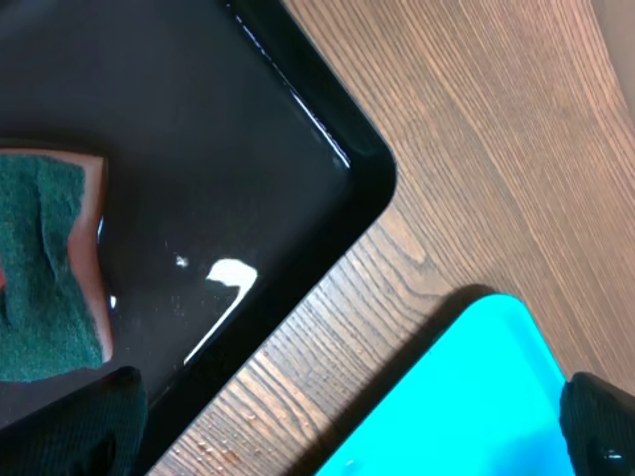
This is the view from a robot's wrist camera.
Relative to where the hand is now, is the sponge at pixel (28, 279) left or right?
left
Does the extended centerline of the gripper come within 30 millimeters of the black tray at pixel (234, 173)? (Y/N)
N
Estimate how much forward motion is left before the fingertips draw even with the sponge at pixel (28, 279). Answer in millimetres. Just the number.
70
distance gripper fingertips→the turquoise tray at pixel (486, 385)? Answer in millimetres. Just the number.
279
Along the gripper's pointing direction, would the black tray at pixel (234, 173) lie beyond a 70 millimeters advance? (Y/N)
Y
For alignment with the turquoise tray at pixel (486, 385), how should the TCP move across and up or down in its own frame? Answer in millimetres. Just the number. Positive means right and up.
[105, -182]
